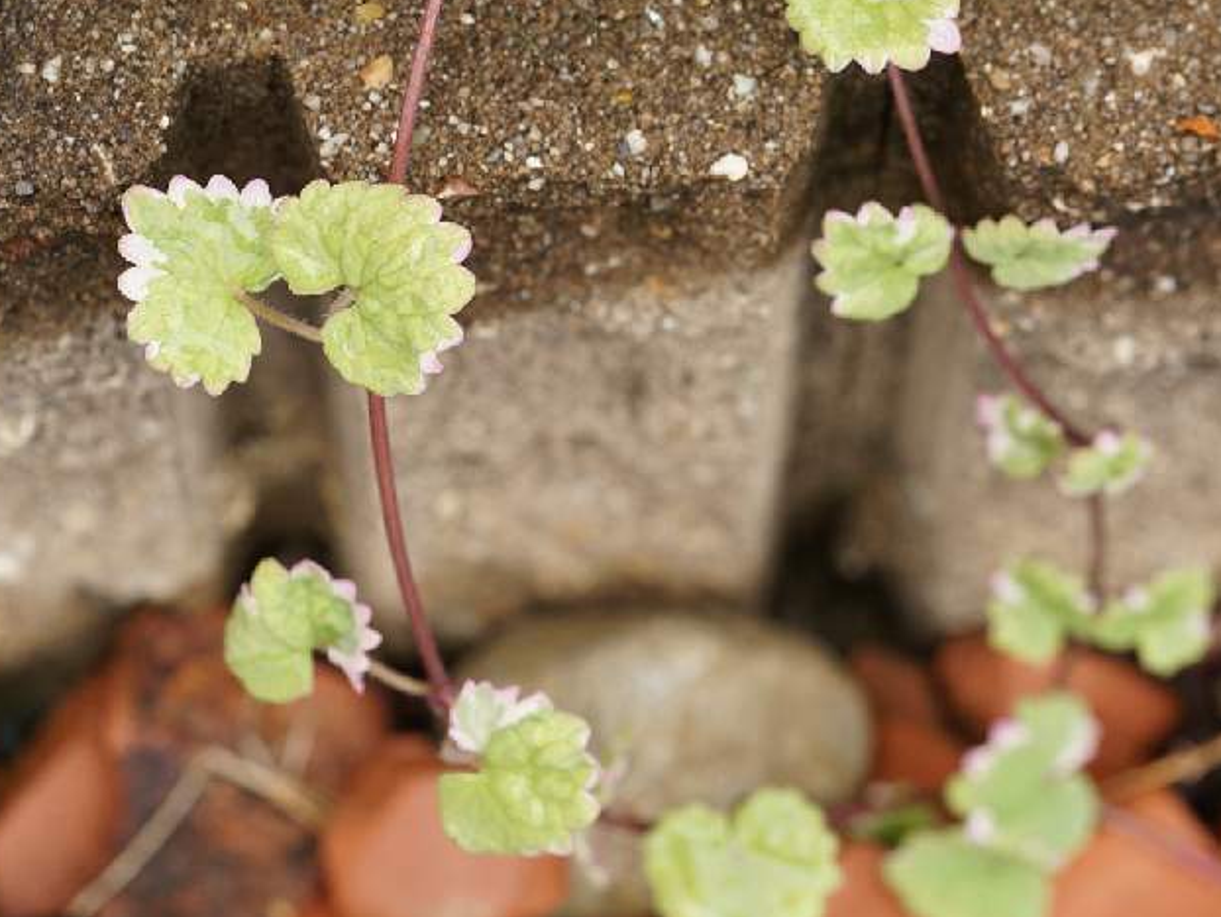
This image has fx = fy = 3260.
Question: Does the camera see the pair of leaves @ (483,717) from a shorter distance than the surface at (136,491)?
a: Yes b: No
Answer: a

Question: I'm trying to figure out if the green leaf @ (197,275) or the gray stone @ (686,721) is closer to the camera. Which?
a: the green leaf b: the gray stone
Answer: a

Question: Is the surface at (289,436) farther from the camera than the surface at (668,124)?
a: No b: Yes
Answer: b

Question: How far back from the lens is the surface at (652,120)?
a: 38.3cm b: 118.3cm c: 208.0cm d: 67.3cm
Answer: a

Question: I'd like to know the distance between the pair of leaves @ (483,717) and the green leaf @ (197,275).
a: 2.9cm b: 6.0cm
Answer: b

